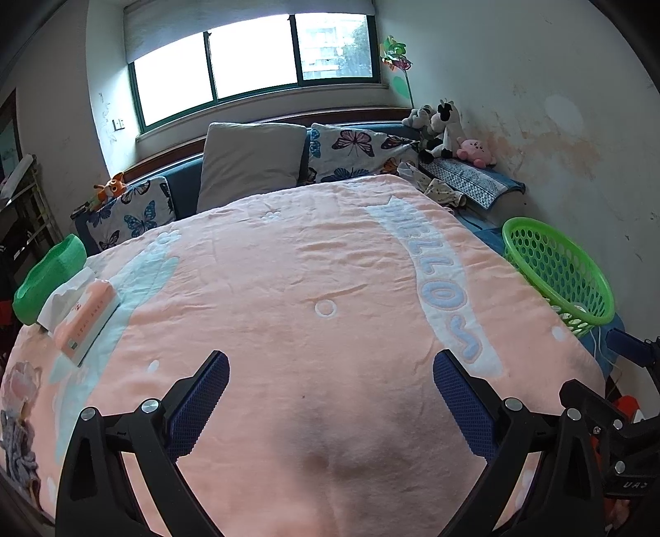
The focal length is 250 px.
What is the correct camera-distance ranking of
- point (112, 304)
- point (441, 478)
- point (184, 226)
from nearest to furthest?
point (441, 478), point (112, 304), point (184, 226)

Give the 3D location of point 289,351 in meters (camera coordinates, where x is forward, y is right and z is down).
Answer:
(0.249, -0.040, 0.071)

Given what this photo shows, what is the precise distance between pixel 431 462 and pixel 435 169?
135.4 cm

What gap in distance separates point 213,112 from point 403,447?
6.730 feet

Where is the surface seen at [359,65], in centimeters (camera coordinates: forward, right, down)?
(155.7, 25.7, -180.6)

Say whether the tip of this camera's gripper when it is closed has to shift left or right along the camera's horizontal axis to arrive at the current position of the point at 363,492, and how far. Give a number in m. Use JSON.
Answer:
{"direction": "right", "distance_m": 0.026}

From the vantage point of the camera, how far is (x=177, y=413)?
0.065 metres

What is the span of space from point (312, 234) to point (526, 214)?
1.092 m

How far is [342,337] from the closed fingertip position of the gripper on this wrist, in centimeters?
13.0

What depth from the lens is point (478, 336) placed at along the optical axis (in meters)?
0.236

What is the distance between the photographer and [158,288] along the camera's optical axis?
1.167 feet

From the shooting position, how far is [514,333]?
227mm

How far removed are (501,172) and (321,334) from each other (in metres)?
1.274

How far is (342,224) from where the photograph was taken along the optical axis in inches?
16.78

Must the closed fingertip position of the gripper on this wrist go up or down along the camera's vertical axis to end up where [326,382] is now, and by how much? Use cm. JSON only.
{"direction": "down", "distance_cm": 5.7}

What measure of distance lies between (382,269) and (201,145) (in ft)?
4.930

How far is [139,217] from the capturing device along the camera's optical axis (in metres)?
0.993

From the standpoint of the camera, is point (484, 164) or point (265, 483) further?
point (484, 164)

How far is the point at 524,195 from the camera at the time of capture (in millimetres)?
874

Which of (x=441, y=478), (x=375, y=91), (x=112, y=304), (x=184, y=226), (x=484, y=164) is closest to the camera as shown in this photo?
(x=441, y=478)

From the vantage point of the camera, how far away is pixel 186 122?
1.387 metres

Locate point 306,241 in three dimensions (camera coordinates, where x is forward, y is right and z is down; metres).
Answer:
(0.399, -0.036, -0.062)

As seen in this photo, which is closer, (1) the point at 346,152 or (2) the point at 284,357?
(2) the point at 284,357

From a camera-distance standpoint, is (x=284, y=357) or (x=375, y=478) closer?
(x=375, y=478)

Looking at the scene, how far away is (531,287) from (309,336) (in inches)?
11.89

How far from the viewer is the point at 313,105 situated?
157.7 cm

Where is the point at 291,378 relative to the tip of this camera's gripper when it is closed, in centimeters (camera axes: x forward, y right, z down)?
(9.5, -3.5, 5.7)
